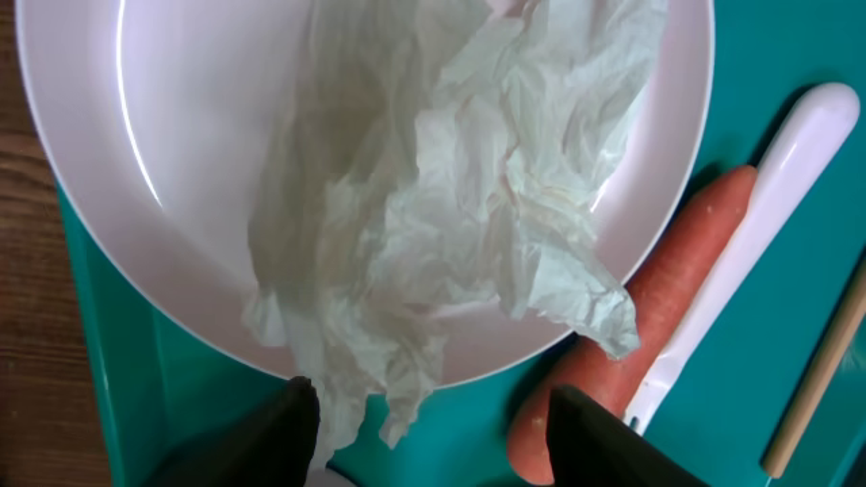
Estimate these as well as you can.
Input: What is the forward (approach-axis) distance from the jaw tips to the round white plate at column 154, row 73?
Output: 7.0 centimeters ahead.
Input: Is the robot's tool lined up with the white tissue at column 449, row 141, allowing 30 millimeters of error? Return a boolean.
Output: False
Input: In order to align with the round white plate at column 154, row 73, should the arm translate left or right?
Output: Left for the round white plate at column 154, row 73.
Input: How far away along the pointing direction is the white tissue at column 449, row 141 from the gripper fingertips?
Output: That'd be 6.2 centimeters.
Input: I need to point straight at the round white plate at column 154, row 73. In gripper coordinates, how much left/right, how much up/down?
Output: It's 8.4 centimeters to the left and 6.1 centimeters up in the gripper's frame.
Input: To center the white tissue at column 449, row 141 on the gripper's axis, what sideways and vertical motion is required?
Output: The sideways and vertical offset from the gripper's axis to the white tissue at column 449, row 141 is 0.5 centimeters to the right and 4.2 centimeters up.
